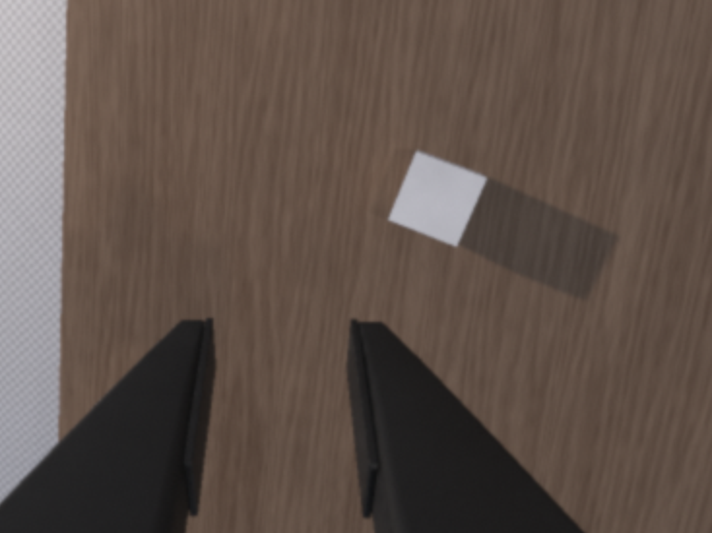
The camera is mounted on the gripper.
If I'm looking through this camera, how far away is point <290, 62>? about 17 inches
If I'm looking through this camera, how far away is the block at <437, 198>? about 16 inches
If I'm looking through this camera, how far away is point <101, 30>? about 18 inches
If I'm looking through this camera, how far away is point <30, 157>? about 45 inches
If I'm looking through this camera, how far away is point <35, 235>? about 46 inches
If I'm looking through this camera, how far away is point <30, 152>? about 45 inches
